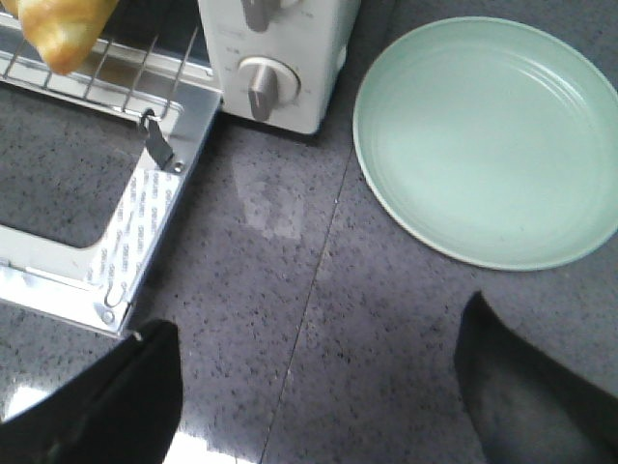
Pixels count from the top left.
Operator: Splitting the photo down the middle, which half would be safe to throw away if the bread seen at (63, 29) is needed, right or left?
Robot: right
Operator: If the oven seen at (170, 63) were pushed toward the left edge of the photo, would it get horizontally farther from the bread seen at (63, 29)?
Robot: no
